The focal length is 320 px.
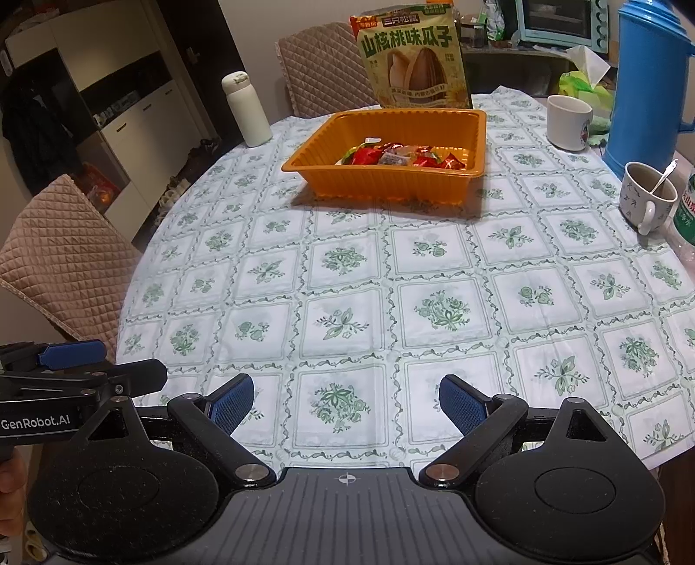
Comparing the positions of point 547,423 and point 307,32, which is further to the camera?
point 307,32

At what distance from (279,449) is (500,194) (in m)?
0.408

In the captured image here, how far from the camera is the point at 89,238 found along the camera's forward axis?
0.810 meters

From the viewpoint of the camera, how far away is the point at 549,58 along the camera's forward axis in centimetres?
83.0

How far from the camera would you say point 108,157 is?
1673 mm

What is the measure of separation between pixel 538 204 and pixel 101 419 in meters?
0.473

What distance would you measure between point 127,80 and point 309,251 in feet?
9.517

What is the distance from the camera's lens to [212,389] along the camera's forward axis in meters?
0.317

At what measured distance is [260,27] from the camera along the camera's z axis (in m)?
1.031

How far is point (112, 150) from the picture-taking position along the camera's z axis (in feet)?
5.544

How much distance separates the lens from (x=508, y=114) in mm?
543

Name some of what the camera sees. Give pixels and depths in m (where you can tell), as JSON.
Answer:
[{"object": "orange tray", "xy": [300, 163], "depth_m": 0.453}, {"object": "seed bag", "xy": [415, 61], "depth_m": 0.466}, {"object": "snacks", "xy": [404, 159]}]

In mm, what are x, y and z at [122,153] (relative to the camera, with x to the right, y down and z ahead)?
(-1656, -1089, 1793)

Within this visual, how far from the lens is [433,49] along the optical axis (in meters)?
0.434

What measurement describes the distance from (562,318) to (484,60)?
4.752 feet

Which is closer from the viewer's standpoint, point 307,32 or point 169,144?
point 307,32

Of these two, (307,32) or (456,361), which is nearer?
(456,361)

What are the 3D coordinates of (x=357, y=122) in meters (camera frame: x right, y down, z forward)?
(0.020, -0.323, 0.526)
